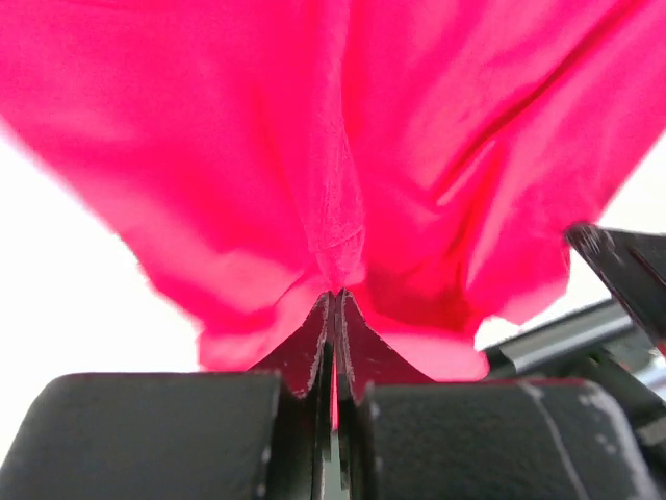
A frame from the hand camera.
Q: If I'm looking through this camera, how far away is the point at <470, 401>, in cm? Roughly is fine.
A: About 3 cm
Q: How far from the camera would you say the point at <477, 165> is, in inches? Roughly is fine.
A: About 9 in
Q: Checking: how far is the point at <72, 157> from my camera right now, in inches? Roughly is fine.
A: About 7 in
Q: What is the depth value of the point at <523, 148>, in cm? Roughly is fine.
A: About 24 cm
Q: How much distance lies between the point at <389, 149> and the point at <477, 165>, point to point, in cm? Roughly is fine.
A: About 6 cm
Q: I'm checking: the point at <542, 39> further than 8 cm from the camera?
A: Yes
